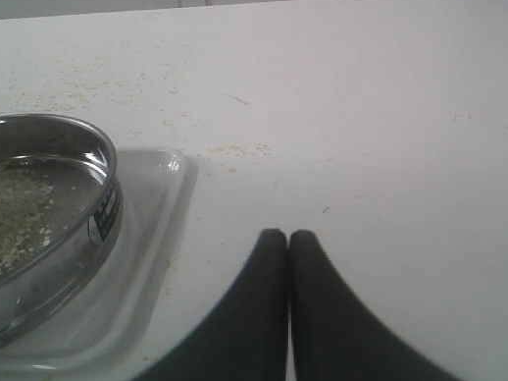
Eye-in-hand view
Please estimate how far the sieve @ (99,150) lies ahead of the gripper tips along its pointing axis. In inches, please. 9.3 inches
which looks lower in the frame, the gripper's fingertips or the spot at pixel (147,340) the spot at pixel (147,340)
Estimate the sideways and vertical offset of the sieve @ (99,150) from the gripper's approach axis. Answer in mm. 134 millimetres to the left and 61 millimetres down
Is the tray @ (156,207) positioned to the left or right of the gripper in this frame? left
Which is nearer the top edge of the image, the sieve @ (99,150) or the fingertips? the sieve @ (99,150)
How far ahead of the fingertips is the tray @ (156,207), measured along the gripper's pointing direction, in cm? 22.6 centimetres
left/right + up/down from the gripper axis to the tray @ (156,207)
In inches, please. 3.7 inches to the left and 4.1 inches down
